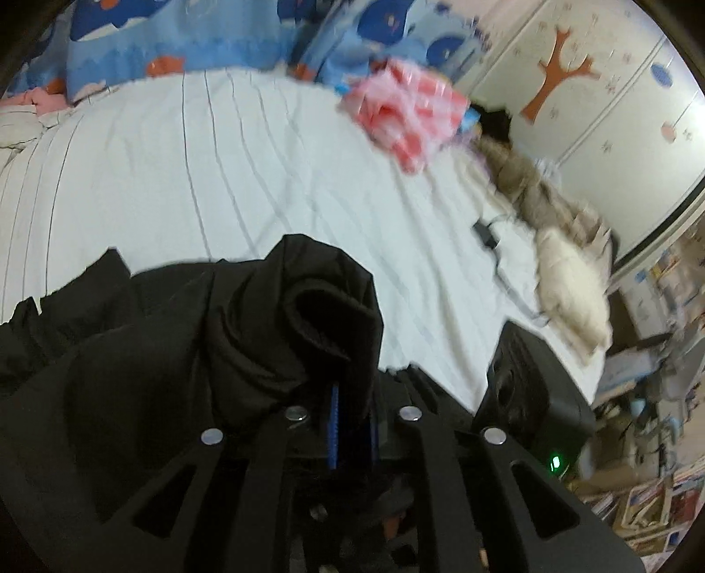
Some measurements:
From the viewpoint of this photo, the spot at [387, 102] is 518 mm away.
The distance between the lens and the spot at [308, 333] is 95 mm.
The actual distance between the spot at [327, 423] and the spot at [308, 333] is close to 33 mm.
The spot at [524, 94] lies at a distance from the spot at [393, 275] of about 1346 mm.
